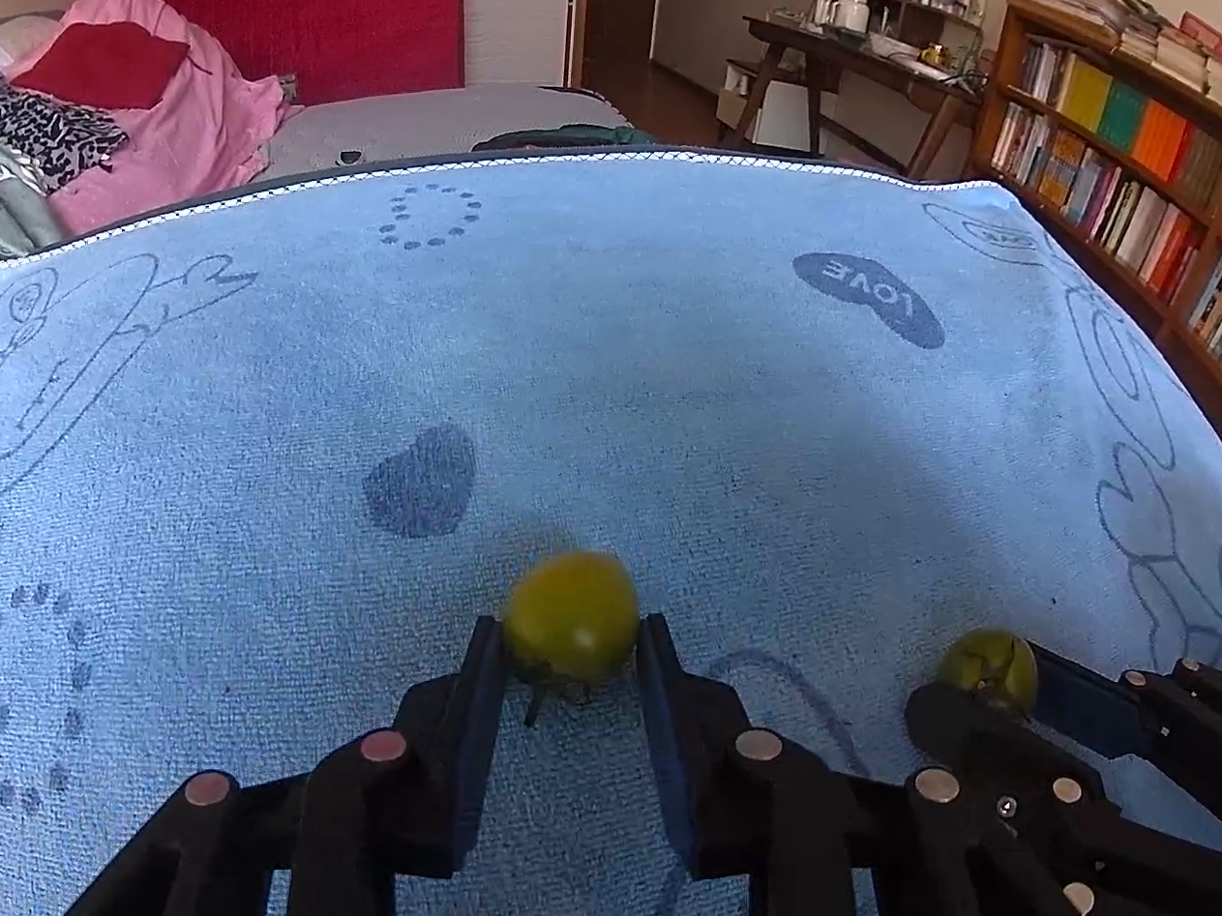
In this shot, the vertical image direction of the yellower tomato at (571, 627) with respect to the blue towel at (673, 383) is down.
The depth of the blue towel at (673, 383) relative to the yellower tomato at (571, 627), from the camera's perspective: farther.
